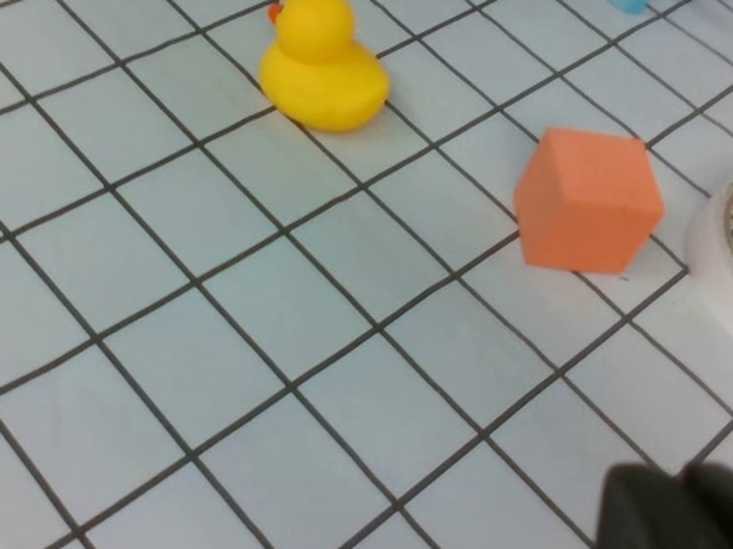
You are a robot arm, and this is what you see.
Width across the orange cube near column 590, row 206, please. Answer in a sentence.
A grasp on the orange cube near column 590, row 206 requires a jaw opening of about 5.4 cm.
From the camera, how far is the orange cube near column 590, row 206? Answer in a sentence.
The orange cube near column 590, row 206 lies at roughly 35.4 cm from the camera.
